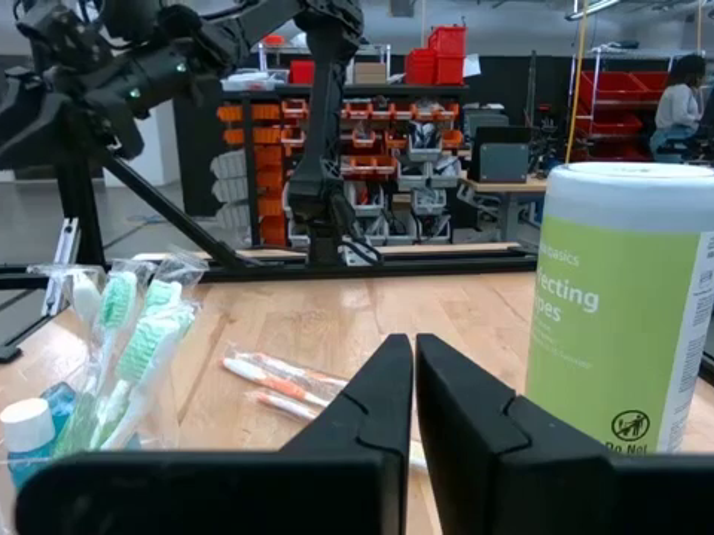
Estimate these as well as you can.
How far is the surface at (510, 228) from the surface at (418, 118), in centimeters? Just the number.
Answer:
78.5
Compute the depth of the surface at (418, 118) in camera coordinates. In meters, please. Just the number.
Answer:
2.200
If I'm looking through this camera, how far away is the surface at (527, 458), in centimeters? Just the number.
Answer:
5.5
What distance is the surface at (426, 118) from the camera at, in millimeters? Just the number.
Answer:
2200
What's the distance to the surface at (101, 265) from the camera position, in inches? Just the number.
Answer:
28.4
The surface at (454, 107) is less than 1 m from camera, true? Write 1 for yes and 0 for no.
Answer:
0
